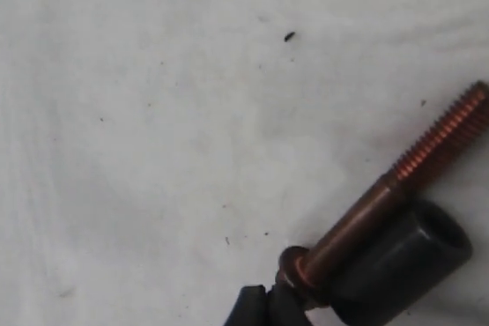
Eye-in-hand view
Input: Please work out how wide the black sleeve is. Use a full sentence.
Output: A gripper closing on the black sleeve needs an opening of about 1.7 cm.
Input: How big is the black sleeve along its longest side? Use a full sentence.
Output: The estimate for the length of the black sleeve is 3.8 cm.
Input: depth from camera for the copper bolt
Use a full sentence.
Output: The distance between the lens and the copper bolt is 10.6 cm.
